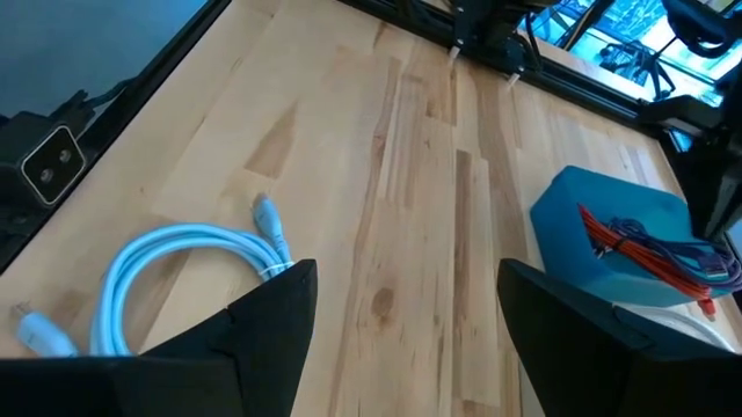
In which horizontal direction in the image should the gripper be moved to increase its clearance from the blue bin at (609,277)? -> left
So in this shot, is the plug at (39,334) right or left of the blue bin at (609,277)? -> left
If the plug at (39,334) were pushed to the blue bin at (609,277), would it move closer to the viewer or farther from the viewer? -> farther
